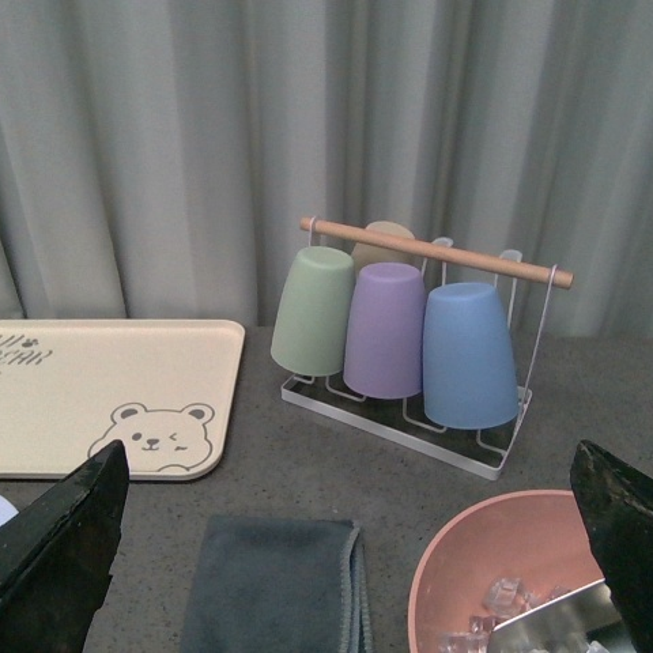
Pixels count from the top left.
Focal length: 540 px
<question>Where's the pink bowl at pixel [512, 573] relative to you, gripper frame, all three ways?
A) left by 131 mm; up by 236 mm; forward by 146 mm B) right by 131 mm; down by 236 mm; forward by 146 mm C) left by 131 mm; down by 236 mm; forward by 146 mm D) right by 131 mm; up by 236 mm; forward by 146 mm</question>
<answer>B</answer>
<question>Estimate the left/right move needed to align the gripper with the grey cloth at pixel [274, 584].
A) right by 23 mm B) left by 23 mm</question>
<answer>B</answer>
<question>Let me know the depth of the grey cloth.
A) 2837 mm B) 378 mm C) 1448 mm D) 739 mm</question>
<answer>B</answer>
